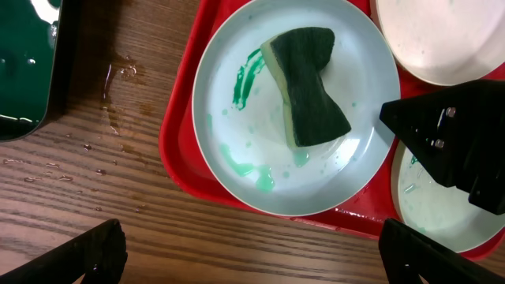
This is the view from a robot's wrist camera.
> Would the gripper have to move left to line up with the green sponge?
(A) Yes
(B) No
B
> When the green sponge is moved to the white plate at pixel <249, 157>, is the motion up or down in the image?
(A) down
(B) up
A
